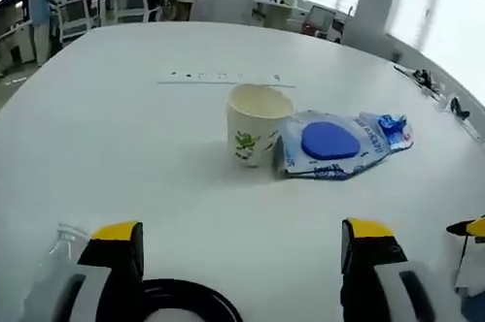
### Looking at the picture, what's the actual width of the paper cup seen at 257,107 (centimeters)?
6.0 centimeters.

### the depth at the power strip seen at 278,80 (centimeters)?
44.7 centimeters.

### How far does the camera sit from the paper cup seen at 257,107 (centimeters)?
23.7 centimeters.

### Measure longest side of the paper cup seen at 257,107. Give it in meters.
0.087 meters.

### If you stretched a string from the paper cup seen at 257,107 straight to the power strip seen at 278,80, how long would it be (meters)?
0.237 meters.

